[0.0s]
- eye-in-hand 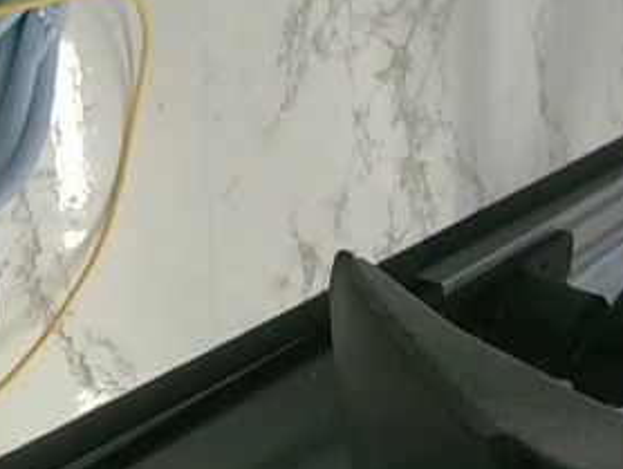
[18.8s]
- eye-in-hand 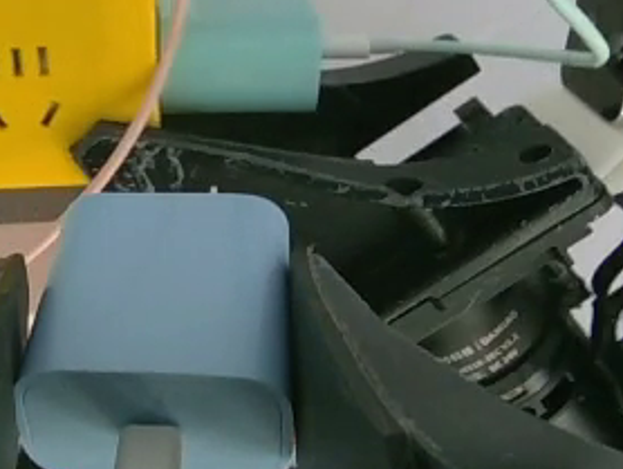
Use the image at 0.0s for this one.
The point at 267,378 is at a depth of 47.7 centimeters.
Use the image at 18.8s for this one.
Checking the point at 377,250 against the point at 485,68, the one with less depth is the point at 377,250.
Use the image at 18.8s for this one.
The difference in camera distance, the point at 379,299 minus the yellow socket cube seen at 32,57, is 3.0 centimeters.
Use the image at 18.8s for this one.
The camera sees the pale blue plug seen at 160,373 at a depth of 12.1 centimeters.
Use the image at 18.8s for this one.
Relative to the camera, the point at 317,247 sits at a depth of 23.1 centimeters.
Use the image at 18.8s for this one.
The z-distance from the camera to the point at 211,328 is 12.7 centimeters.
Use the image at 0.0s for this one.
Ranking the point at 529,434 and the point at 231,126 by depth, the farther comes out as the point at 231,126.
